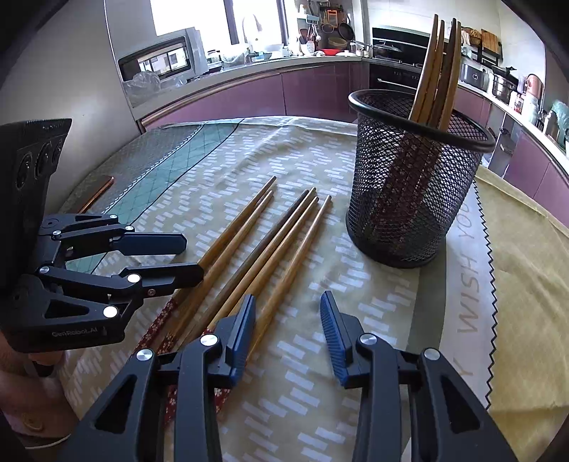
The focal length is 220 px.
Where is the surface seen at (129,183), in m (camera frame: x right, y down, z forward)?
(-0.243, -0.098, 0.265)

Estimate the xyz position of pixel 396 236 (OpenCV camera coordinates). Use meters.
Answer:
(0.067, -0.006, 0.121)

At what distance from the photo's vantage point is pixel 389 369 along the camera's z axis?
0.06 m

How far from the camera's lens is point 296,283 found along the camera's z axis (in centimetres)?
13.7

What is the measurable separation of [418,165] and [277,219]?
116mm

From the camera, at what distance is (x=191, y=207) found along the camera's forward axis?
0.654 ft

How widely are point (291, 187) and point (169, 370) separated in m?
0.18

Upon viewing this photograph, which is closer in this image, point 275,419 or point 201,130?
point 275,419

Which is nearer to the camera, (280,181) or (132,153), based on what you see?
(280,181)

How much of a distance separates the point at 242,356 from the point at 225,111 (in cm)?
85.2

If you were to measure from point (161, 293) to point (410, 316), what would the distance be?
149 millimetres

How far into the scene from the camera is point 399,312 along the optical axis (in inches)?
4.54

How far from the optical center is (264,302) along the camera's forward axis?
0.428 ft

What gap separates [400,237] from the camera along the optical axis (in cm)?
11.9

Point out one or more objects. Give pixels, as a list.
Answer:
- yellow cloth (526, 267)

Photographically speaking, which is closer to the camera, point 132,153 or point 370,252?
point 370,252

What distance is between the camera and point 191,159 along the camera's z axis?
0.880ft

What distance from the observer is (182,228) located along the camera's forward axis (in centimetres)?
18.3
